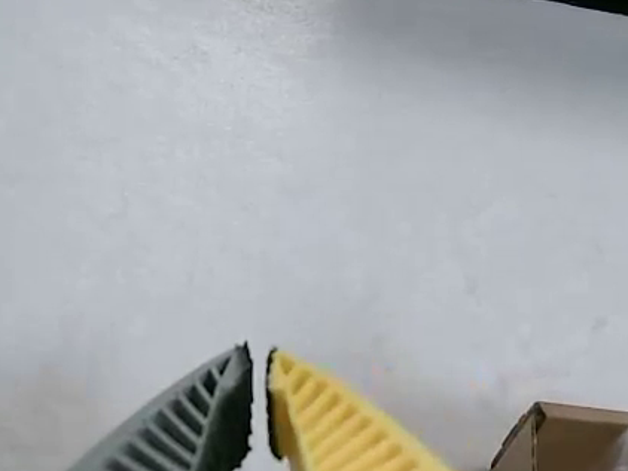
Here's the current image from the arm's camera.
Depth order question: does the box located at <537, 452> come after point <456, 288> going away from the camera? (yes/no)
no
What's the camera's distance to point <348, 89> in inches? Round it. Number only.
13
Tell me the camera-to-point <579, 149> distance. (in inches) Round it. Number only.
12
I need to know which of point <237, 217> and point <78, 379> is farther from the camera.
point <237, 217>
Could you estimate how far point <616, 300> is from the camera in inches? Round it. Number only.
10
